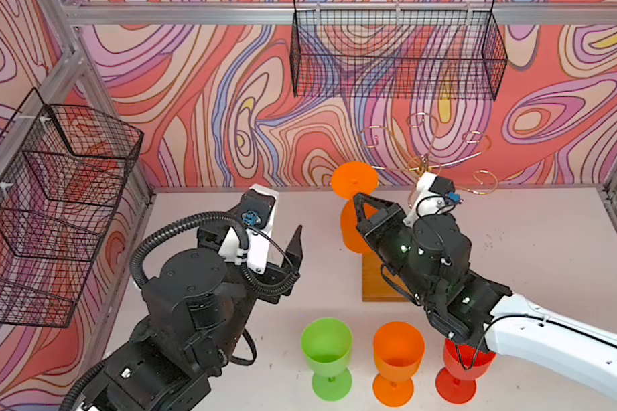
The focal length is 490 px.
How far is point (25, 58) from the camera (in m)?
0.838
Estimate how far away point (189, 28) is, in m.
0.970
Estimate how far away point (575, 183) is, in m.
1.301
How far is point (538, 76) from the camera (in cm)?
104.6
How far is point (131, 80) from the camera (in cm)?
103.8
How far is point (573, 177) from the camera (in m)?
1.290
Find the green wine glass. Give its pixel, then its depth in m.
(327, 341), 0.839 m
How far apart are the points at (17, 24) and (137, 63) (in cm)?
22.3
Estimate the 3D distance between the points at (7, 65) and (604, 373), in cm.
95.6
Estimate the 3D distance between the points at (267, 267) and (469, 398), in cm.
53.5
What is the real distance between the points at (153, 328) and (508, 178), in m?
1.028
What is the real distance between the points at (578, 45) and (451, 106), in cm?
28.2
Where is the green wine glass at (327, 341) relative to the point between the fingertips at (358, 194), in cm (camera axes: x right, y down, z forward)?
-5.2, 24.4, 8.5
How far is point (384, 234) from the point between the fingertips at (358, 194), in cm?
10.7
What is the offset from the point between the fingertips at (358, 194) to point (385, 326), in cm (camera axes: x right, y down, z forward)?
4.5, 21.3, 4.8
